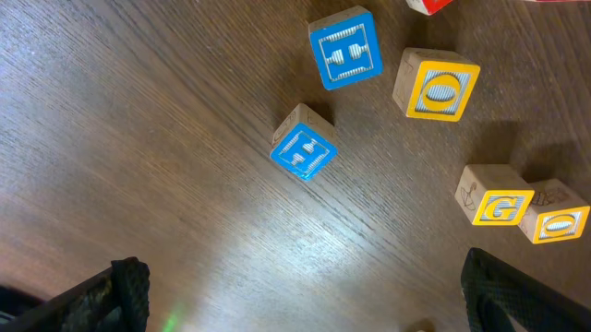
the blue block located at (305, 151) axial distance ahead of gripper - 9.1 centimeters.
